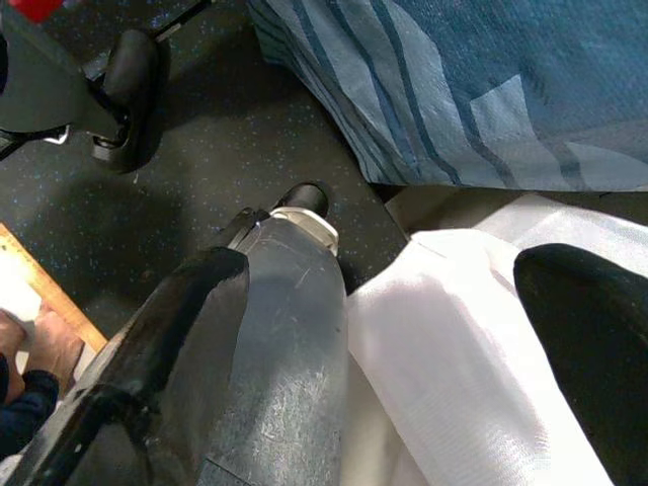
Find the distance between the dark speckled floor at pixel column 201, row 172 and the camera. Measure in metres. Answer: 0.615
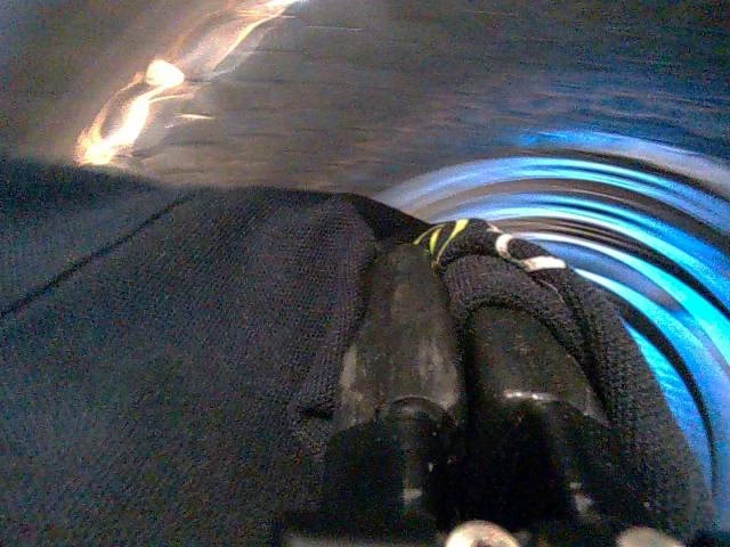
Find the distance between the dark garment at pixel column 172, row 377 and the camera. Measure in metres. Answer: 0.080
